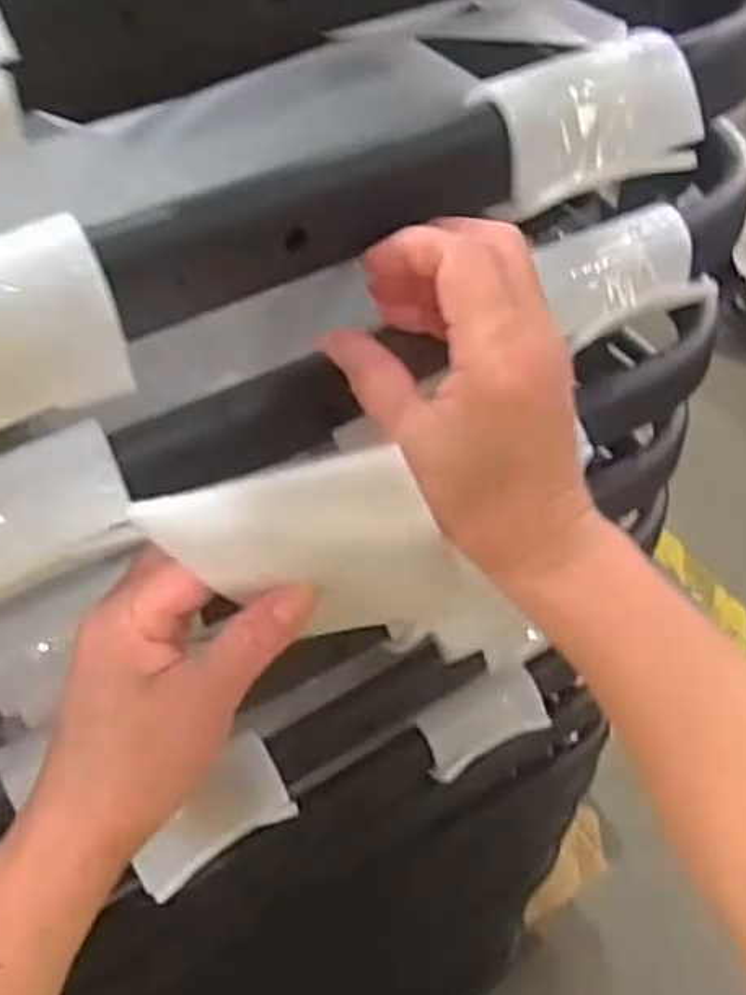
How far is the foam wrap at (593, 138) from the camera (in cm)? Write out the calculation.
Opposite edges: (492, 214), (678, 47)
Actual size ~ 9.1 cm
Apparent size = sqrt((678 - 492)**2 + (214 - 47)**2) = 250 px
Focal length ~ 920 px
Distance = focal length * actual size / apparent size = 920 * 9.1 / 250 = 33.5 cm
